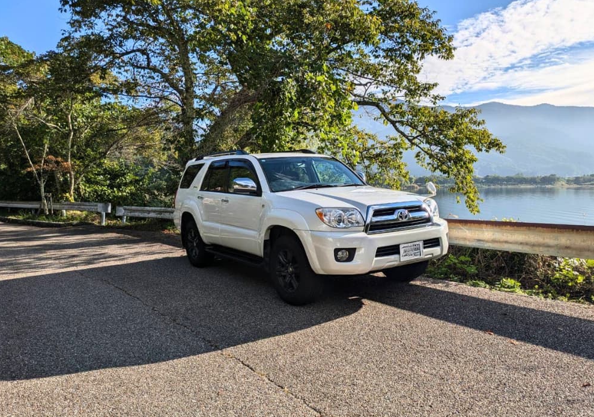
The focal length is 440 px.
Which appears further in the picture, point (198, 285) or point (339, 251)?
point (198, 285)

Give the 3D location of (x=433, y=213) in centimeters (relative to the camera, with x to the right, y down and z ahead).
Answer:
(174, 6, 557)

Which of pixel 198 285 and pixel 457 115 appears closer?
pixel 198 285

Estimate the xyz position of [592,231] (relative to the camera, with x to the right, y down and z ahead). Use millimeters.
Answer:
(3530, 273, 5198)

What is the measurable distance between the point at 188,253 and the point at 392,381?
5.46 meters

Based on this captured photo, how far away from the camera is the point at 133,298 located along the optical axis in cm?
578

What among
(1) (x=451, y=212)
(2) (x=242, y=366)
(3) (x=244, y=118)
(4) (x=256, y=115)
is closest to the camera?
(2) (x=242, y=366)

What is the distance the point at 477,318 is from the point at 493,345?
28.6 inches

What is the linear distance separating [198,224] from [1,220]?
64.8 feet

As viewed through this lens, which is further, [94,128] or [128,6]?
[94,128]

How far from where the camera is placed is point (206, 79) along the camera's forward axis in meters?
15.5

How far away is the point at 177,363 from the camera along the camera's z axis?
3.70m

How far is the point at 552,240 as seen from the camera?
5.58m

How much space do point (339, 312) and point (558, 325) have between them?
7.15ft

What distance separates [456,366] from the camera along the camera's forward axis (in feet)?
11.3

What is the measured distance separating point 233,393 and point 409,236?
2.74 meters

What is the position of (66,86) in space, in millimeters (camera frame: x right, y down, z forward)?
(-7917, -4197, 15006)

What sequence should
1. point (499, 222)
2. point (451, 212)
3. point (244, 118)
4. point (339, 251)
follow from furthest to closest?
point (244, 118), point (451, 212), point (499, 222), point (339, 251)

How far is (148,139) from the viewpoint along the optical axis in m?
21.8

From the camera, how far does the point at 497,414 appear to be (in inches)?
108

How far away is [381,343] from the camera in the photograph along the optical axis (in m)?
3.98

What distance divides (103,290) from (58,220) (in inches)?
585

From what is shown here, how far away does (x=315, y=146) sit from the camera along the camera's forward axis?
43.2 feet
